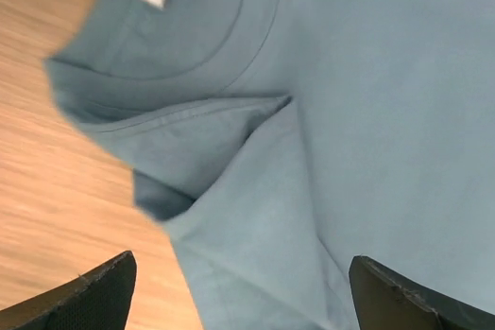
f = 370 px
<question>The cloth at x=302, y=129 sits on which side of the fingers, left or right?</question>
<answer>right</answer>
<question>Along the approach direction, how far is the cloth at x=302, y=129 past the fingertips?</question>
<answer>around 13.4 cm</answer>
